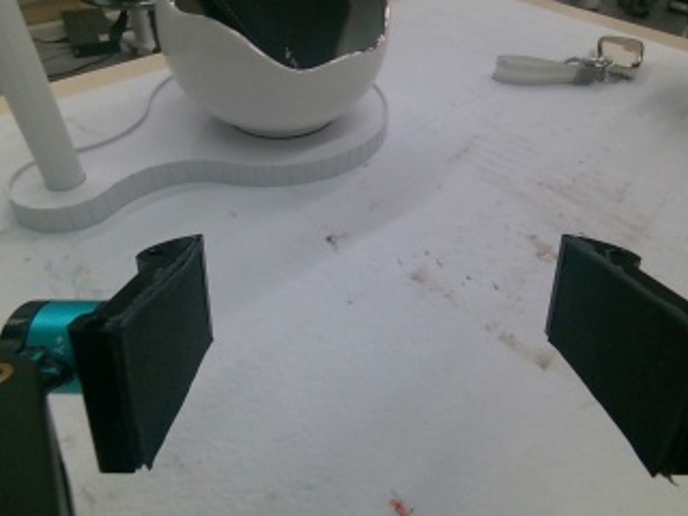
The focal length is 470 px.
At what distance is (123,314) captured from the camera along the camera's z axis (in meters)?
0.07

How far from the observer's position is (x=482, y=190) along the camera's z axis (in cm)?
29.1

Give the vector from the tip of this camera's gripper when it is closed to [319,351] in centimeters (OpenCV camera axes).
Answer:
(-1.9, 3.4, 8.6)

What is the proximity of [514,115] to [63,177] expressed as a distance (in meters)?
0.32

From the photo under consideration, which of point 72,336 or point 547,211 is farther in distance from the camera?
point 547,211

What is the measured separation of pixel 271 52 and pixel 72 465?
0.21 meters

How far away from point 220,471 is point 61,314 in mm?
107

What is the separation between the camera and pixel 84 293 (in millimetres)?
212

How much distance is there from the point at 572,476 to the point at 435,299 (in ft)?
0.29

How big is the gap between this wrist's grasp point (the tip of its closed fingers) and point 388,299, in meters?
0.11

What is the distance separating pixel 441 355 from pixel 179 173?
0.18 metres

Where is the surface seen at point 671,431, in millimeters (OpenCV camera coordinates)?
(51, 27, 73)

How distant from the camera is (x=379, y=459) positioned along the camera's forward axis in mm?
168

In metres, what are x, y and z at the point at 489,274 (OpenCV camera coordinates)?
(0.074, 0.008, 0.239)

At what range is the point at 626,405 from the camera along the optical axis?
8.3 centimetres

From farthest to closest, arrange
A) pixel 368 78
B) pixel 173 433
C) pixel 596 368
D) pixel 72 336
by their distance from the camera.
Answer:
pixel 368 78
pixel 173 433
pixel 596 368
pixel 72 336

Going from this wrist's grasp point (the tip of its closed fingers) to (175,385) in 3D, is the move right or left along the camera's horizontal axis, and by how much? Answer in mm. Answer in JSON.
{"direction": "left", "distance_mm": 39}

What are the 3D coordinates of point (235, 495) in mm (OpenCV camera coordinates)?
(-37, 80, 156)

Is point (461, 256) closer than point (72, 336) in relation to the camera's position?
No

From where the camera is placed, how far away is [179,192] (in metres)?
0.27

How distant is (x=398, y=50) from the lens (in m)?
0.44

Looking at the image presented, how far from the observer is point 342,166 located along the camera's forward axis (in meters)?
0.29

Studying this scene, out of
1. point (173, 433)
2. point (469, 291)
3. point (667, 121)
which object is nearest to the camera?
point (173, 433)

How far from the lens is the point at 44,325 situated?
0.246 ft

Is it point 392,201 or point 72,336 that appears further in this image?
point 392,201

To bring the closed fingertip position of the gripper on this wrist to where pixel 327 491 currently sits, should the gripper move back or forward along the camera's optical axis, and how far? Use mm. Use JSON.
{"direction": "forward", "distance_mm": 46}

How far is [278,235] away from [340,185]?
0.189 ft
